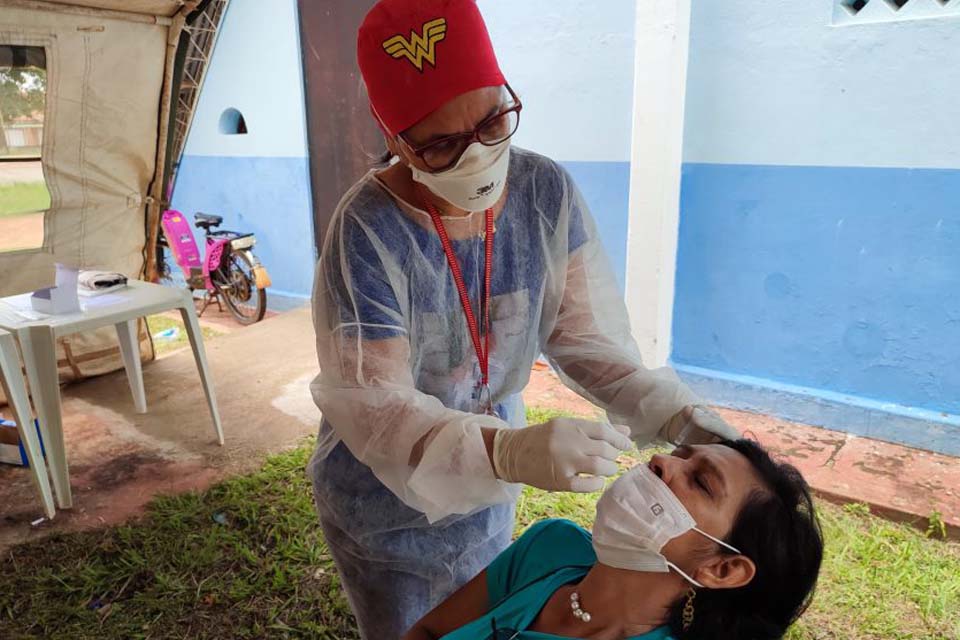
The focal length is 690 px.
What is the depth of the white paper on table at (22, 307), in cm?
305.9
